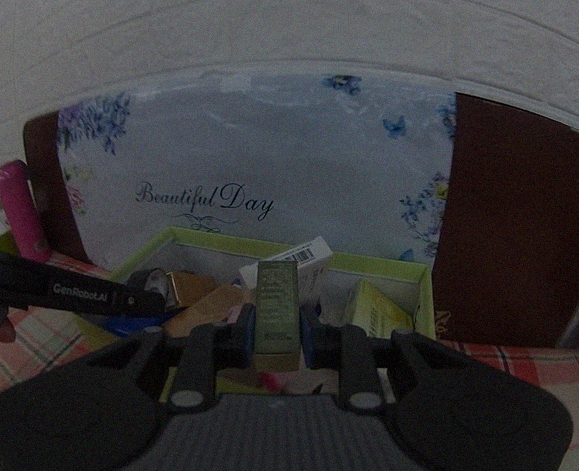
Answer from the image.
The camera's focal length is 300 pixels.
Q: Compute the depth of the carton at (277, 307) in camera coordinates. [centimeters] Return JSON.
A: {"answer_cm": 13.2}
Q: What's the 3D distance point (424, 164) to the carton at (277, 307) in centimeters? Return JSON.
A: {"answer_cm": 17.6}
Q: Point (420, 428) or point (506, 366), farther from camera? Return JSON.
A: {"answer": "point (506, 366)"}
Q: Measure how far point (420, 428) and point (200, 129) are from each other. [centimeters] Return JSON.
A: {"answer_cm": 28.6}
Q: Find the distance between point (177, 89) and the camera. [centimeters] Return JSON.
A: {"answer_cm": 26.1}
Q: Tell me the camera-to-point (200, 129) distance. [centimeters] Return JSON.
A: {"answer_cm": 27.1}
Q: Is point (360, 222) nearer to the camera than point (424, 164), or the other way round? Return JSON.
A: {"answer": "point (424, 164)"}
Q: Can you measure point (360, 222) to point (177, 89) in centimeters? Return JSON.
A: {"answer_cm": 21.8}
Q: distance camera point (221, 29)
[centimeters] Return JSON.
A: {"answer_cm": 24.2}
